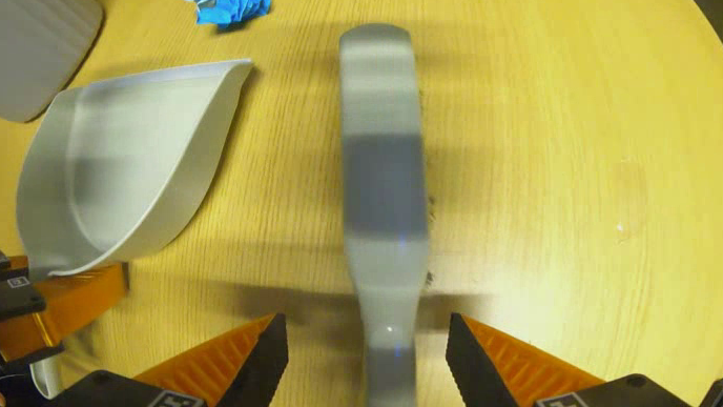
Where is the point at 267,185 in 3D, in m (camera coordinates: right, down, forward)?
(-0.055, -0.012, 0.192)

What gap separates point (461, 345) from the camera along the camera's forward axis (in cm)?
13.0

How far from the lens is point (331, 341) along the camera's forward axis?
0.565 feet

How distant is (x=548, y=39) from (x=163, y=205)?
273mm

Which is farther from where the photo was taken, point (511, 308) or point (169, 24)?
point (169, 24)

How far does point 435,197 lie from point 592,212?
9.8 centimetres

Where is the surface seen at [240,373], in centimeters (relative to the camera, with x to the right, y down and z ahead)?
(-4.1, 6.7, 9.6)

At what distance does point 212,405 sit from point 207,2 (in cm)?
29.0

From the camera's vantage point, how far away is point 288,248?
18.5cm

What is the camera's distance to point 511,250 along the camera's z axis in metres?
0.17

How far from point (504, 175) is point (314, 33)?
0.543 feet

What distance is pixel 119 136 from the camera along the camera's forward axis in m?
0.20

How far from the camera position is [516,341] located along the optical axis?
116 millimetres

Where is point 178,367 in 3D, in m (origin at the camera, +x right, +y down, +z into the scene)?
(-0.064, 0.066, 0.092)

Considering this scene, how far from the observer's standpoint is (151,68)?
216 mm

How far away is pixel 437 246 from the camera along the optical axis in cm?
17.1

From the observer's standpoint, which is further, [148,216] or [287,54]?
[287,54]

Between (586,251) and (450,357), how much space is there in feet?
0.34

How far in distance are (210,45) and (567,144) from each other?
0.26m

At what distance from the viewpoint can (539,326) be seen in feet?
0.52
